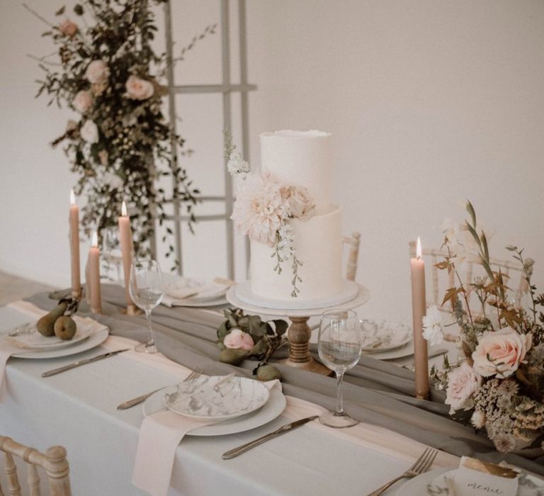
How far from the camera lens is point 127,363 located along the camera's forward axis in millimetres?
1779

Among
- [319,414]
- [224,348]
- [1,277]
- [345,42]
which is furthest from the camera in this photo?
[1,277]

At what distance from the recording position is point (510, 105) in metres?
3.03

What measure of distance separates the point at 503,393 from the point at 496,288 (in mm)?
190

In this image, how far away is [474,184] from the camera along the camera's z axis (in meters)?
3.19

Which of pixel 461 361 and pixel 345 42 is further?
pixel 345 42

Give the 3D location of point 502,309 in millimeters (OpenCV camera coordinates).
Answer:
(408, 108, 1268)

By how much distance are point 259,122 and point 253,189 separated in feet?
8.44

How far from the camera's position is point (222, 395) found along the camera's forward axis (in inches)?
58.9

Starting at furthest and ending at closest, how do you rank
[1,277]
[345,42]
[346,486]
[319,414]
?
1. [1,277]
2. [345,42]
3. [319,414]
4. [346,486]

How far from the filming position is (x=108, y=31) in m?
3.23

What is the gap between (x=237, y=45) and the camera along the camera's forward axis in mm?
4043

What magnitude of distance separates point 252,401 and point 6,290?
436 centimetres

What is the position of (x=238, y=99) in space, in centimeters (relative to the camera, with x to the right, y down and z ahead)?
(-19, -85, 412)

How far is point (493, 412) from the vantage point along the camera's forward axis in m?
1.22

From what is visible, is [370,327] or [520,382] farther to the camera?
[370,327]

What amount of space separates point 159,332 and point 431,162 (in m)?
1.87

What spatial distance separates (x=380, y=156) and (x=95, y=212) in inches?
56.8

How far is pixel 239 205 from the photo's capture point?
161 cm

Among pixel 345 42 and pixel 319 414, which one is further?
pixel 345 42

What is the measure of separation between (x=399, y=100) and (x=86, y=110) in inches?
57.3

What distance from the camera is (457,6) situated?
10.3ft

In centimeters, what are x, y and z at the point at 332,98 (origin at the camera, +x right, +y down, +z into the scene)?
(31, -77, 369)
